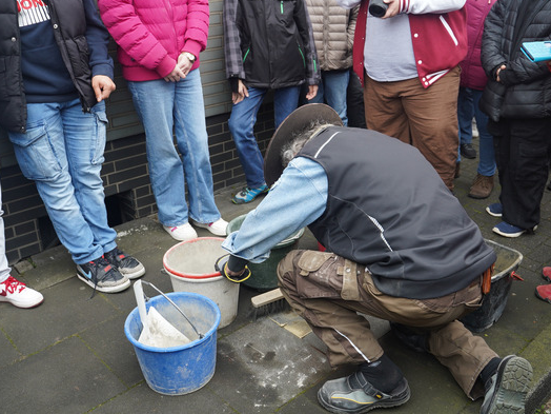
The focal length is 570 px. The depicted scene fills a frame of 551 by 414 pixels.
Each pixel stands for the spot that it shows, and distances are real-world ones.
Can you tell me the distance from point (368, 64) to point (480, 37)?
142cm

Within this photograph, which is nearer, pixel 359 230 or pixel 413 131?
pixel 359 230

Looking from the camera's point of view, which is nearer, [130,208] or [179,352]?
[179,352]

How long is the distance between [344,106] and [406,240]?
3246 mm

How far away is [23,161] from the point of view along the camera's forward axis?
3.62m

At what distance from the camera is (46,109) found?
3.54 meters

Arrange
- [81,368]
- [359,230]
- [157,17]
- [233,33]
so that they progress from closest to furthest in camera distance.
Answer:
[359,230] → [81,368] → [157,17] → [233,33]

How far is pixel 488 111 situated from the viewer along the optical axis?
174 inches

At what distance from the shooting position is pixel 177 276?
10.6 feet

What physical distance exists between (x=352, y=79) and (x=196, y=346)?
3672 millimetres

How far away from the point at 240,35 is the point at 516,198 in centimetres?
261

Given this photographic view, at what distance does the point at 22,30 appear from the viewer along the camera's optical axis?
3.36 metres

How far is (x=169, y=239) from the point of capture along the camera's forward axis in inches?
181

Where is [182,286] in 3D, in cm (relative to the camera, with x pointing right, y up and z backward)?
(-54, -46, -329)

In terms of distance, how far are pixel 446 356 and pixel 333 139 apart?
1.30 meters

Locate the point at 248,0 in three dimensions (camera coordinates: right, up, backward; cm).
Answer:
(-22, 168, -463)

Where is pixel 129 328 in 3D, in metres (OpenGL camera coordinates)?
(-0.74, -0.61, -2.89)

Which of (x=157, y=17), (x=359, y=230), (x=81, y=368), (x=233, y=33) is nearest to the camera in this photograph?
(x=359, y=230)

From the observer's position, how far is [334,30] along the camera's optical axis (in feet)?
16.9

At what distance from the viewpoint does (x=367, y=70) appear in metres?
4.46

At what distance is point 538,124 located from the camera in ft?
13.8

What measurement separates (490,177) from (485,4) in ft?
5.18

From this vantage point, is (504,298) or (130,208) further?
(130,208)
